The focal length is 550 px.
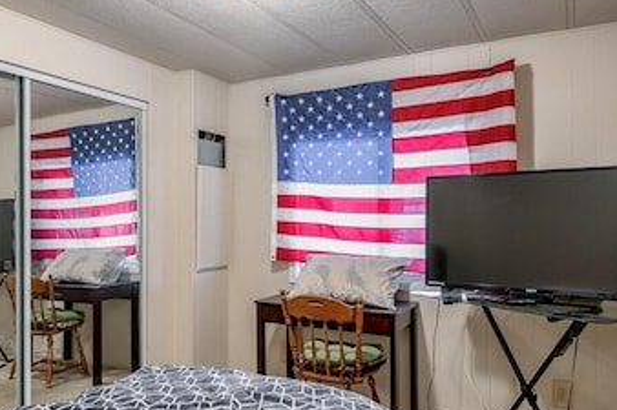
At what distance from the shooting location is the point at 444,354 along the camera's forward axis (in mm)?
3474

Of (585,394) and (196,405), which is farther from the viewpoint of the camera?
(585,394)

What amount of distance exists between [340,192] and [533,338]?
1.39m

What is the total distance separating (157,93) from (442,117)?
1.81 meters

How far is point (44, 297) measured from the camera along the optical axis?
2.77 meters

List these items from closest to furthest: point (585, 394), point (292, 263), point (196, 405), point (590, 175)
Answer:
1. point (196, 405)
2. point (590, 175)
3. point (585, 394)
4. point (292, 263)

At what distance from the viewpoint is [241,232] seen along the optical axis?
404 cm

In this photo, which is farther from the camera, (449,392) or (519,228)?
(449,392)

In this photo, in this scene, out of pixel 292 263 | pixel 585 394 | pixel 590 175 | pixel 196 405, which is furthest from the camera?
pixel 292 263

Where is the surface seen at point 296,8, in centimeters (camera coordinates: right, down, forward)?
(-8, -97, 276)

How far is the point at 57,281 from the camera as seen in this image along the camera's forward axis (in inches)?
114

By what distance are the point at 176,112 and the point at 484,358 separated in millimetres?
2490

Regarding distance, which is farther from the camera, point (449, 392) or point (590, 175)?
point (449, 392)

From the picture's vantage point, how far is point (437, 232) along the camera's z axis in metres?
3.13

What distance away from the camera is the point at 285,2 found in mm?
2696

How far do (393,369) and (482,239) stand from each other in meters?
0.89

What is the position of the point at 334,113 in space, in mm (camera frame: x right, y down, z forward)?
(149, -601, 3737)

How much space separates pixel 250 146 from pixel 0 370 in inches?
89.5

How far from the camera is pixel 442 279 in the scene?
10.2 ft

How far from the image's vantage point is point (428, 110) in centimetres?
350

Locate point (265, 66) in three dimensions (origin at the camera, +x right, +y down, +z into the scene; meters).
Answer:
(-0.31, -0.93, 3.71)

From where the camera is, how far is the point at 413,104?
3543mm

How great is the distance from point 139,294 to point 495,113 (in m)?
2.39
